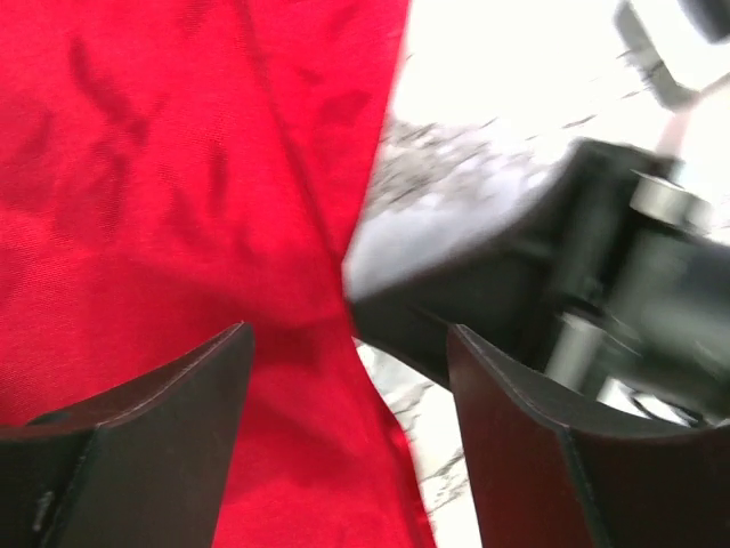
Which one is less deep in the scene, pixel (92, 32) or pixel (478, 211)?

pixel (92, 32)

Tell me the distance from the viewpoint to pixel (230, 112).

about 17.7 cm

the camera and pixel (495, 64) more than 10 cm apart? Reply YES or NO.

YES

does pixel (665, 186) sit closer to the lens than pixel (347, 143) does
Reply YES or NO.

YES

